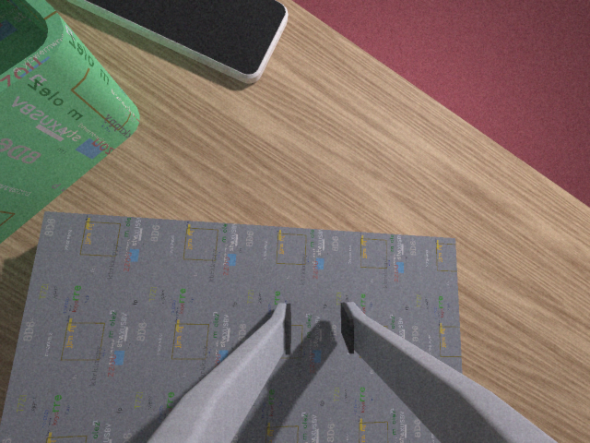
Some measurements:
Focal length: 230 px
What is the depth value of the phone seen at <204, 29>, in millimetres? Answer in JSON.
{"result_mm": 170}
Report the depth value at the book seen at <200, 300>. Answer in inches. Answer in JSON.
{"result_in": 5.2}
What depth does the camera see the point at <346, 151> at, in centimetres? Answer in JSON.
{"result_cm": 18.1}
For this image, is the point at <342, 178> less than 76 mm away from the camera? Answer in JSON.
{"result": false}
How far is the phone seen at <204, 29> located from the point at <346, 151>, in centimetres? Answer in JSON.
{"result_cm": 13.6}
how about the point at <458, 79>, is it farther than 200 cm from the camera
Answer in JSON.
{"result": false}
